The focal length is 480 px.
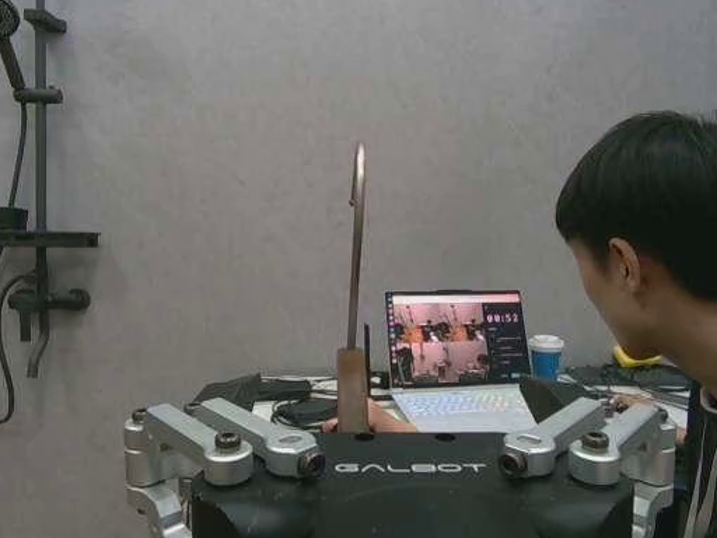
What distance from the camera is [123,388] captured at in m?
1.360

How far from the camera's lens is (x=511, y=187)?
1428 mm

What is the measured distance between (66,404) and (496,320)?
3.870 feet

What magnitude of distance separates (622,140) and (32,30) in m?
1.439

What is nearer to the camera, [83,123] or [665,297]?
[665,297]

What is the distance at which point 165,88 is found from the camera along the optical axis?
1.292 m

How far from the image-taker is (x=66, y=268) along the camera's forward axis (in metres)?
1.318

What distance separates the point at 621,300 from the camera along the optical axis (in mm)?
554

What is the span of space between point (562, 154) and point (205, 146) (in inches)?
41.13

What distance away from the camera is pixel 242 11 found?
1.287 metres

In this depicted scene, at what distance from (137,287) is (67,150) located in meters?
0.412

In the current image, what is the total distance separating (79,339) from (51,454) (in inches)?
12.96

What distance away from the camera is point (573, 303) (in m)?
1.481

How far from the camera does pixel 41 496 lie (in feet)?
4.524

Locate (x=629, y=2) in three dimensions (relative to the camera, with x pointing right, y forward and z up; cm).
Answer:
(82.2, 138.2, 80.8)

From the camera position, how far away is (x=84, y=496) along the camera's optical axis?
1385 millimetres

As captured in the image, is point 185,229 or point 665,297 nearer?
point 665,297

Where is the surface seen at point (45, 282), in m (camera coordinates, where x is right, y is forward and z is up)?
(-0.810, 1.270, -0.033)

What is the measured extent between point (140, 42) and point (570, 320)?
1.472 metres

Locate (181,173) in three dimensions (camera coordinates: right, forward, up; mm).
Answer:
(-480, 1317, 263)

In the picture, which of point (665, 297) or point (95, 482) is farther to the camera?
point (95, 482)
